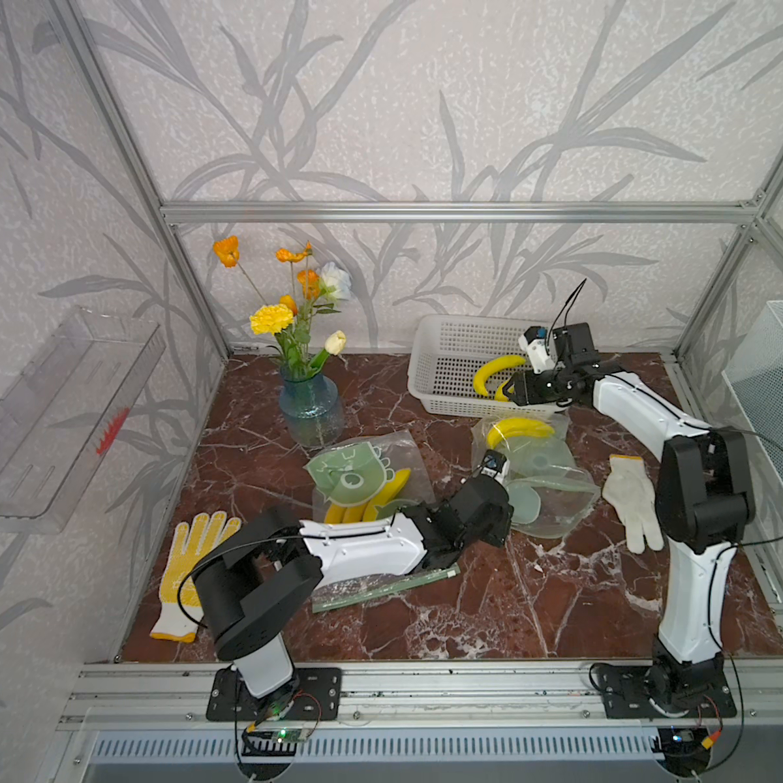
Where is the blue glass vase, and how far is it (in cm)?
(311, 408), 97.1 cm
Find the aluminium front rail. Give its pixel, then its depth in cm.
(175, 694), 76.5 cm
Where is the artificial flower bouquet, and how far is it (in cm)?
(298, 361), 95.6 cm
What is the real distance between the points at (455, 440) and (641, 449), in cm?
40.7
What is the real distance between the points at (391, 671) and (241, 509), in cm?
42.1
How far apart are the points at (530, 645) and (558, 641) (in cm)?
4.8
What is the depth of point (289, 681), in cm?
63.9
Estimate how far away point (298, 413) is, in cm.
96.6
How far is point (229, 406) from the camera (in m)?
1.129
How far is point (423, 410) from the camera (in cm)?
109.5
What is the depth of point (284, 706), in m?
0.729
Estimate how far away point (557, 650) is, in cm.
79.3
